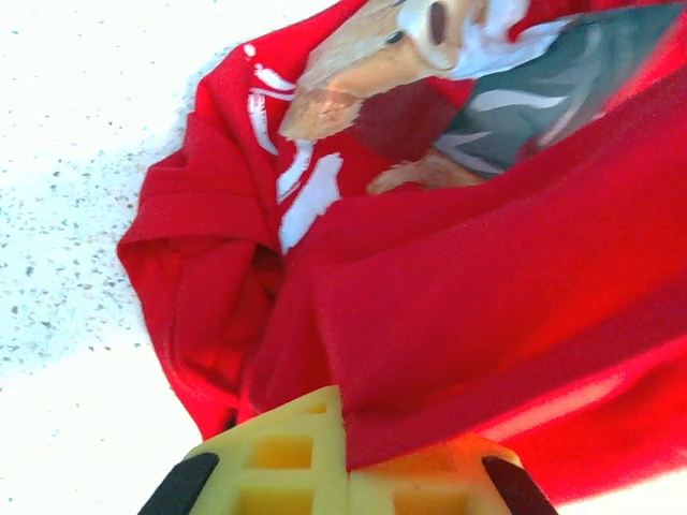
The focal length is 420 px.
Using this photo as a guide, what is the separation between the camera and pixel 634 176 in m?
0.06

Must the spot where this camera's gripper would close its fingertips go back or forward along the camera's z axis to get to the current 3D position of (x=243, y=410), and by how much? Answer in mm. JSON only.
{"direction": "forward", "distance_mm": 84}

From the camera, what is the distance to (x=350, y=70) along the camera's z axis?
0.17 m

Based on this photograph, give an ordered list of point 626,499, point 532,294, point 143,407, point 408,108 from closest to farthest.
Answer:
1. point 532,294
2. point 408,108
3. point 143,407
4. point 626,499

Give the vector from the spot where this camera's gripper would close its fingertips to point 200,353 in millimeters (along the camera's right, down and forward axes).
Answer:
(-63, 8, 87)

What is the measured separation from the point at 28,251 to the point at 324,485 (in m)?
0.21

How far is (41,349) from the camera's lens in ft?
0.63

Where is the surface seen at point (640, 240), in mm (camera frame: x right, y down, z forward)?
(44, -2, 61)

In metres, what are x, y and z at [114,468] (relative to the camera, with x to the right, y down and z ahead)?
(-0.105, 0.097, 0.190)

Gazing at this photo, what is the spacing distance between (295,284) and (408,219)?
0.05 m

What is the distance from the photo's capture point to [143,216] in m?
0.18

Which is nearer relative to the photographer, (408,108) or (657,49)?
(408,108)

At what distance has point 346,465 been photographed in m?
0.06

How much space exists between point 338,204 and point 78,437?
0.16 m

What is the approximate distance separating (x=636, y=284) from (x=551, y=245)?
0.01 meters

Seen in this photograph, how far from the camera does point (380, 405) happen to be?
75 mm

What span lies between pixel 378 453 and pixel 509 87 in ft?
0.50

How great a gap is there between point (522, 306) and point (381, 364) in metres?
0.03

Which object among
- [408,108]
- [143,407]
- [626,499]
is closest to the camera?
[408,108]

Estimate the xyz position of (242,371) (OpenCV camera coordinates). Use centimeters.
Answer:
(-4.5, 5.1, 18.6)

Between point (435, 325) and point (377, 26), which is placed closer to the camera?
point (435, 325)

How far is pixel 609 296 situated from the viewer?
62 millimetres

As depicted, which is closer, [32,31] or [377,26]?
[377,26]

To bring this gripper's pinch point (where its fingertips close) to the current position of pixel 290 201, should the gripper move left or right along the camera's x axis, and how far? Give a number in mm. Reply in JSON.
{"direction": "left", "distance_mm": 24}

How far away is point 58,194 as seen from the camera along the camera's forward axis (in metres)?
0.20

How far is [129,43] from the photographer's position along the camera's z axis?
0.728ft

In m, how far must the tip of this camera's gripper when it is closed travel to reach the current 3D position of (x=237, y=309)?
0.11
